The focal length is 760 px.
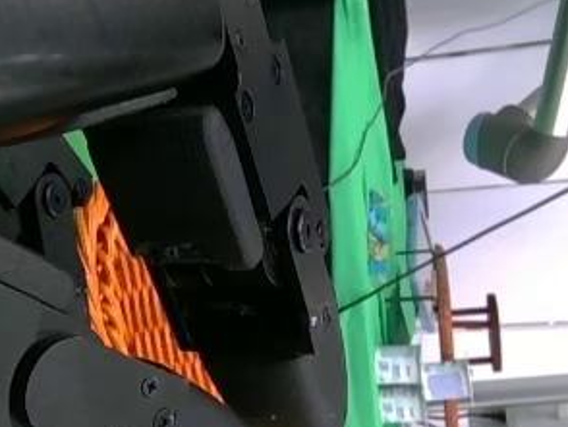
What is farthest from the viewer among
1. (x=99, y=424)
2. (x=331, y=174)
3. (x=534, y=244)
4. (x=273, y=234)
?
(x=534, y=244)

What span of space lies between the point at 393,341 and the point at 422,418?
19.6 cm

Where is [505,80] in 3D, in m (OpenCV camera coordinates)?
(0.532, -0.319, 1.888)

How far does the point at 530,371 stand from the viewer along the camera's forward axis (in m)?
2.061

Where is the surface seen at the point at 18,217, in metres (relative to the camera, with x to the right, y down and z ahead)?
(-0.043, 0.001, 0.120)

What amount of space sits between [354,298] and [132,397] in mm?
843

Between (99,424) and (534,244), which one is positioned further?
(534,244)

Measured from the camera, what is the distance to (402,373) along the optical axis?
101.2 cm

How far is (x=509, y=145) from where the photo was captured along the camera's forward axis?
150.1 centimetres

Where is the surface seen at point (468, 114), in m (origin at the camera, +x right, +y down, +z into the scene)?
(0.458, -0.243, 1.945)

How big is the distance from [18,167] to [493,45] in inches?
73.19

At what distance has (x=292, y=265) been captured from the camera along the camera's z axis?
0.471 ft

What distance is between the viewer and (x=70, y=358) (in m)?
0.109

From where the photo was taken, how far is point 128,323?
1.305 feet

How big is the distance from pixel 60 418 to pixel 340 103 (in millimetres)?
826

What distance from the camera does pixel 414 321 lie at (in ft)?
4.738

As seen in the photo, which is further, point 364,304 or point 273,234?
point 364,304

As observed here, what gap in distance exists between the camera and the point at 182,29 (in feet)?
0.313

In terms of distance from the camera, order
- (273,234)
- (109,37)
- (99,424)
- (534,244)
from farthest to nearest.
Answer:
(534,244) → (273,234) → (99,424) → (109,37)

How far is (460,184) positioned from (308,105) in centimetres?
120.3

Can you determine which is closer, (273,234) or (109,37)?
(109,37)

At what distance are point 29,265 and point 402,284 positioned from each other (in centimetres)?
127.1

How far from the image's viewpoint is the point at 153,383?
12.8cm
